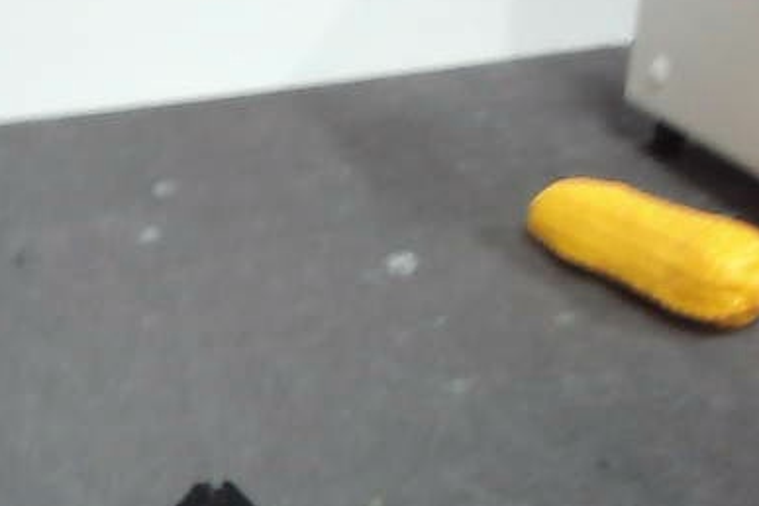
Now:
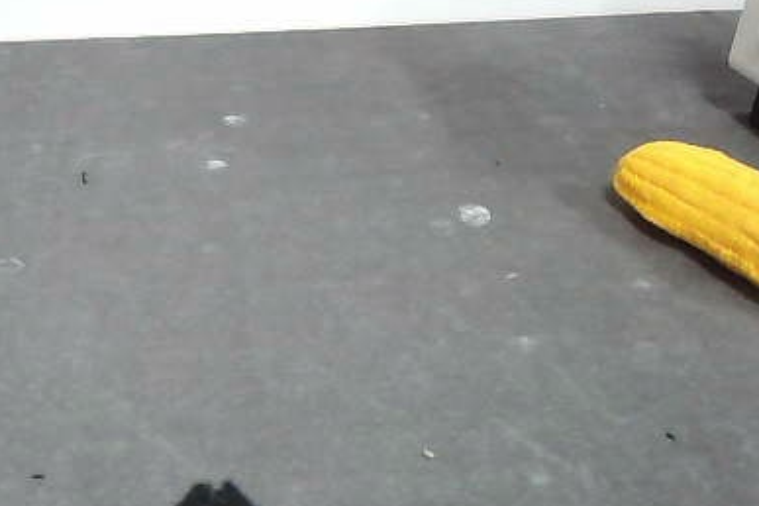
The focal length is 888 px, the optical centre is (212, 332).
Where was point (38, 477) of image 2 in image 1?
out of view
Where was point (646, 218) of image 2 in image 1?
[562, 254]
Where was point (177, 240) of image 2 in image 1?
[117, 314]
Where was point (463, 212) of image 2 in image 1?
[391, 262]
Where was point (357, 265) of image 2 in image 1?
[294, 324]
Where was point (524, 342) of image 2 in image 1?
[458, 385]
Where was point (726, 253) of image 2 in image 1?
[639, 282]
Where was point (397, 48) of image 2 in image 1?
[316, 107]
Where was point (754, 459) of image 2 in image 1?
[682, 480]
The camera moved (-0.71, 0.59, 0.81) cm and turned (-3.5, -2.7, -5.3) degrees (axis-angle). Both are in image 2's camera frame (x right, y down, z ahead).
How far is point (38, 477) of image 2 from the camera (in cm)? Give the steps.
Match in image 1: out of view, so can't triangulate
Estimated depth ~ 30.2 cm
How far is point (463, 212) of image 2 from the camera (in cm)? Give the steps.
Match in image 1: (391, 262)
Lens distortion: small
With the camera's turn undone = (391, 262) rotated by (3.5, 2.7, 5.3) degrees = (445, 225)
Disparity in x = 445 - 463 = -18 px
Pixels from centre = 445 - 212 = 233 px
Depth = (focal length * move right - pixels from centre * move ahead) / disparity = (888 * (-0.71) - 233 * 0.81) / (-18) = (-630.48 - 188.73) / (-18) = -819.21 / (-18) = 45.5 cm
